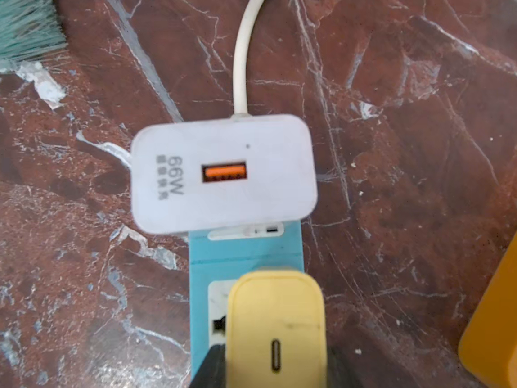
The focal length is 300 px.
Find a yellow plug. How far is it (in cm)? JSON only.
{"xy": [276, 309], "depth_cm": 8.5}
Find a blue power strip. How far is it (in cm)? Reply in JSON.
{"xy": [222, 260], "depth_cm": 12.1}
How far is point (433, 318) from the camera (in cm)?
16.1
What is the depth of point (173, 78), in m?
0.173
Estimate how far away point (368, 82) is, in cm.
18.3
